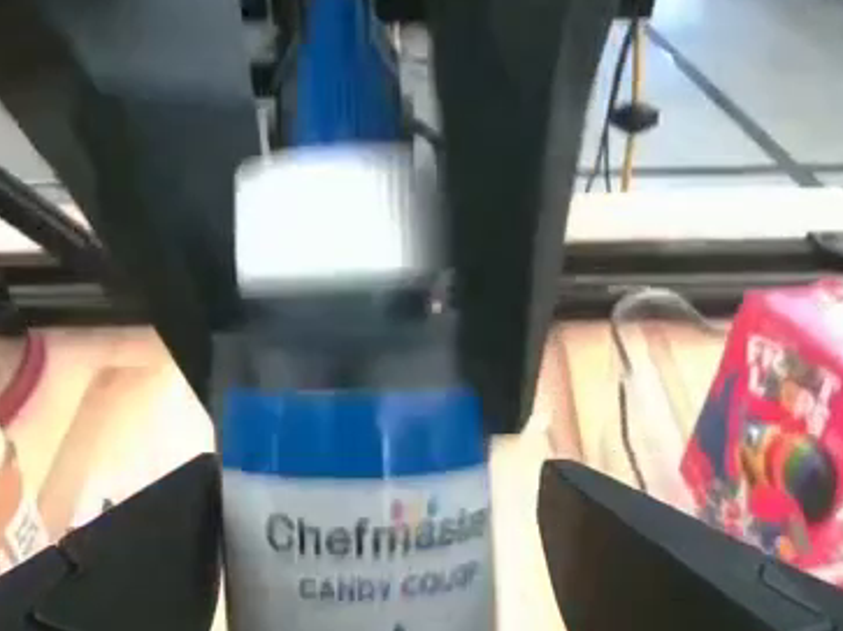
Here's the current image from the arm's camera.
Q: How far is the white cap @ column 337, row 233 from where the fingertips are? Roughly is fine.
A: 4 cm, roughly.
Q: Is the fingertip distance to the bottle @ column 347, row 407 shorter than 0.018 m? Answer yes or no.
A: no
